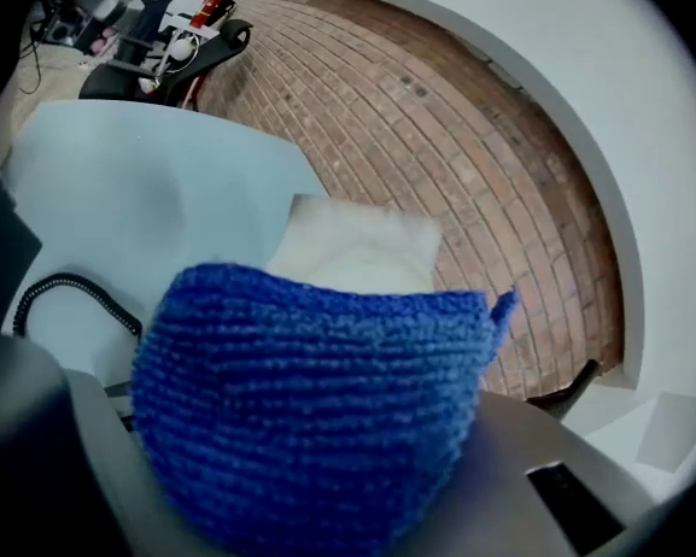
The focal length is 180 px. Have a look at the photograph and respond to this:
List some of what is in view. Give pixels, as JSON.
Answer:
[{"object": "cord", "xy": [64, 279]}, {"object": "cloth", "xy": [309, 409]}]

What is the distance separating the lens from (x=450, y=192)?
420 millimetres

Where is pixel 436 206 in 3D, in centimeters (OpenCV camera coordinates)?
(24.2, -19.4, 44.9)

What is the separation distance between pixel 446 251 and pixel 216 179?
579mm

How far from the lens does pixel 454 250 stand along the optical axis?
1.493ft

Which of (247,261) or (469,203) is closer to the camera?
(247,261)

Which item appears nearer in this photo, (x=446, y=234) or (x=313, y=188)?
(x=446, y=234)

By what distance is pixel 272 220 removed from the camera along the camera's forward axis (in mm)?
361

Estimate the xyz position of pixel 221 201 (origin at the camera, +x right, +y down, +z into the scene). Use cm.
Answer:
(-23.5, -14.0, 27.9)

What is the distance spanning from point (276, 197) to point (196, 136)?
246 millimetres

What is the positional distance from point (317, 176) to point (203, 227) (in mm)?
480

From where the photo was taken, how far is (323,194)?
57.4 centimetres

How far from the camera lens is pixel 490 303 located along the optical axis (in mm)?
435

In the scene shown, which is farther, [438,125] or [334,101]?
[334,101]

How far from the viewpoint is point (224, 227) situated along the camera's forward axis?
10.63 inches

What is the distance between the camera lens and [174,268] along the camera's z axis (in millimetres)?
187

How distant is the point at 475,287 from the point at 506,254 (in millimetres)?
119

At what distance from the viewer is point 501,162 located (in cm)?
33.2
